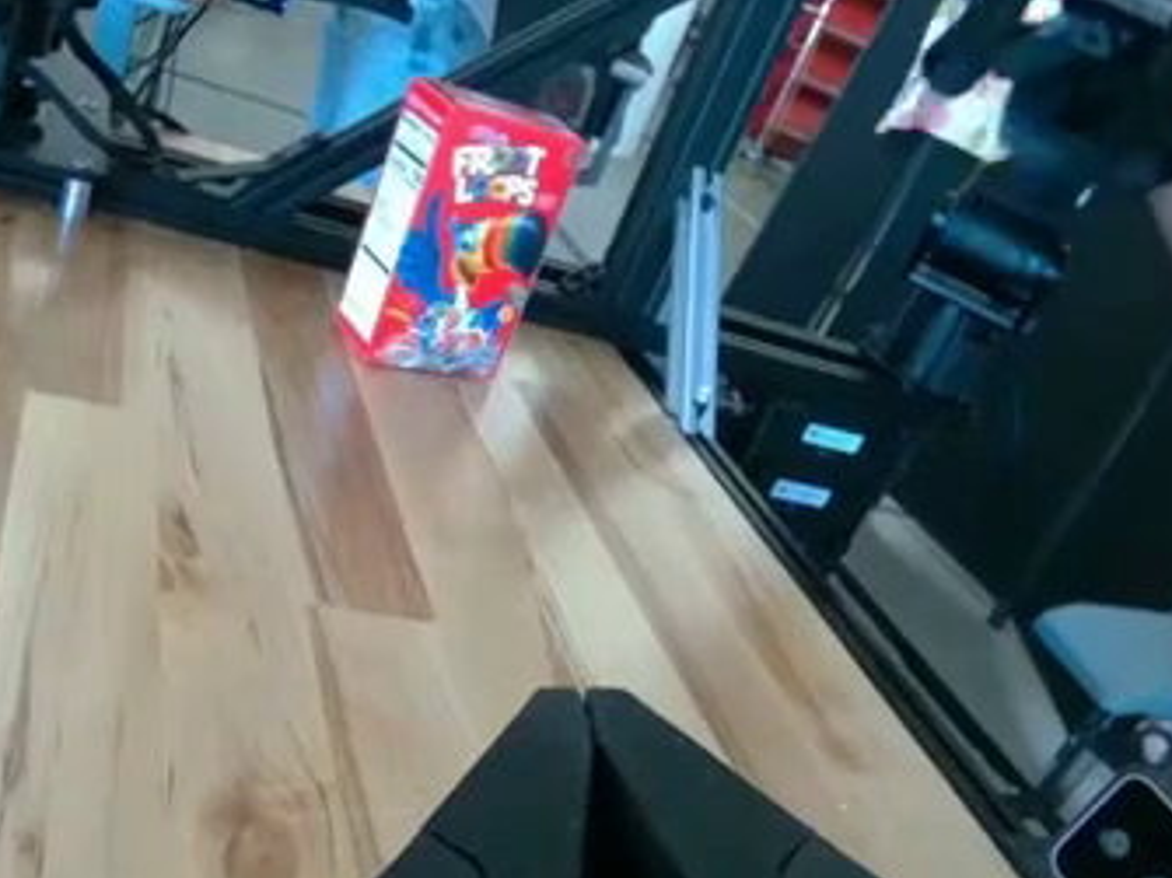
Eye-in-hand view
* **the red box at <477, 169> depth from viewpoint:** 482 mm.
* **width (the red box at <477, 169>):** 79 mm.
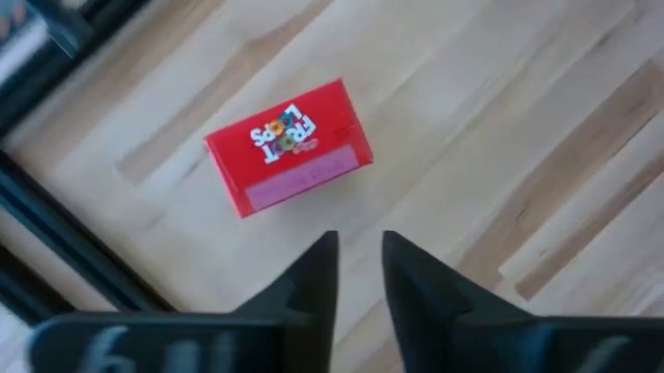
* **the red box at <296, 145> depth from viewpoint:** 155 mm.
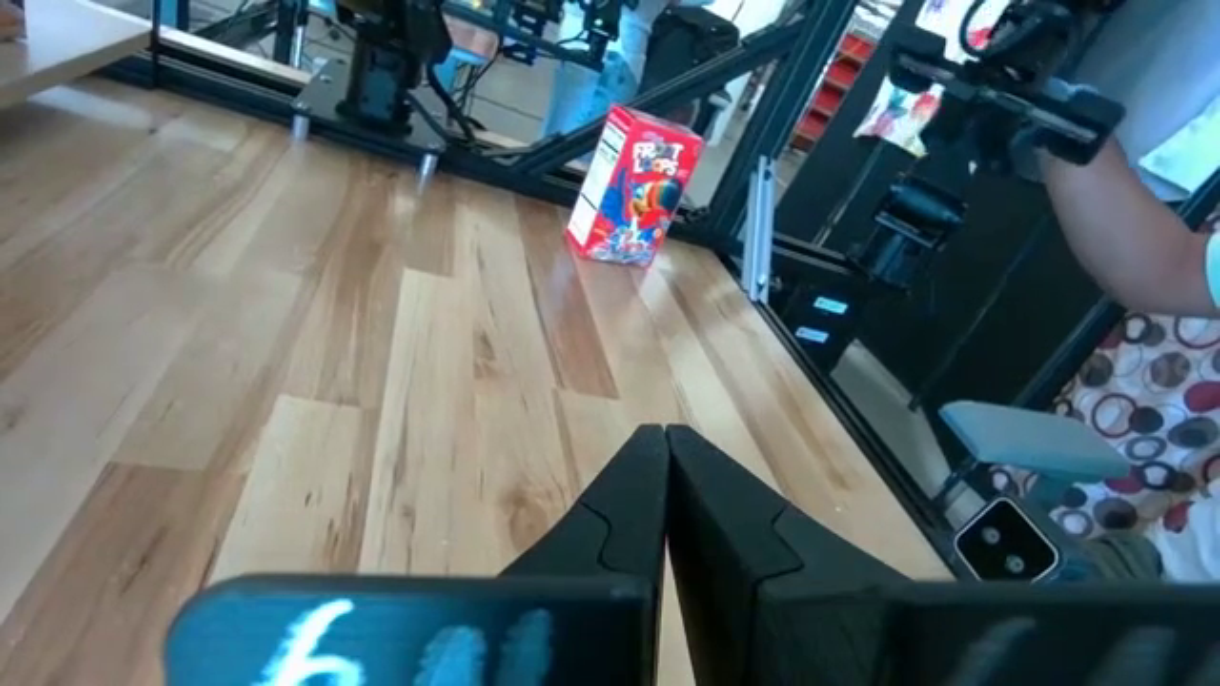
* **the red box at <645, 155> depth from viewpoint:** 487 mm.
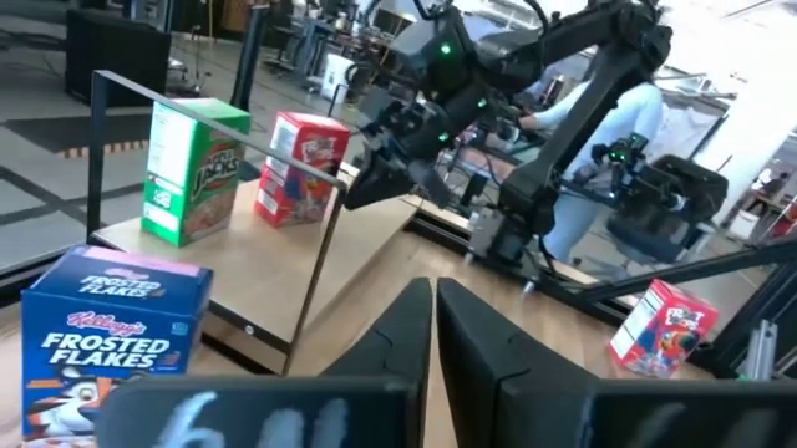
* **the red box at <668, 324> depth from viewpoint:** 508 mm.
